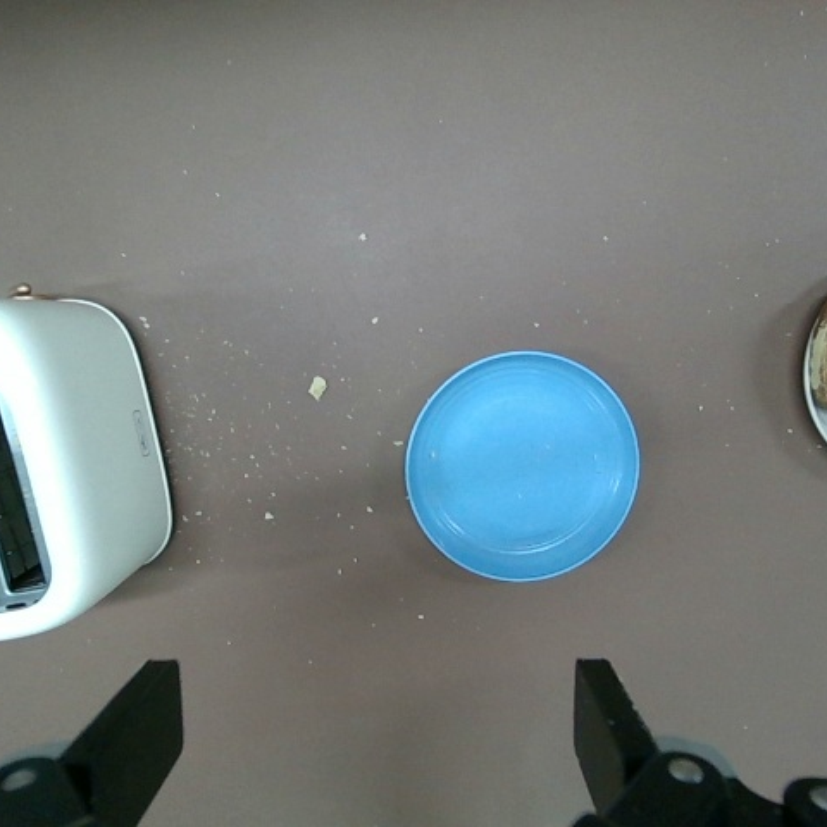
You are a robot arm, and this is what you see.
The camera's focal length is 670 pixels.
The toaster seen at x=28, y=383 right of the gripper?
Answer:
No.
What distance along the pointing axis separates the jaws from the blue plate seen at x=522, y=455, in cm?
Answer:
41.8 cm.
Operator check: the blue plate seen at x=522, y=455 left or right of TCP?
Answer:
Right.
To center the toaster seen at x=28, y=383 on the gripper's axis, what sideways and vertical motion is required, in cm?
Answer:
Left: 23.4 cm and up: 6.3 cm.
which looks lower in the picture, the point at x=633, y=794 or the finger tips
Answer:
The point at x=633, y=794.
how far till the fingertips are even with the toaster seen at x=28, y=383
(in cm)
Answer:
25.2 cm.
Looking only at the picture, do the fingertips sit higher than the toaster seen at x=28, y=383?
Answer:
No.
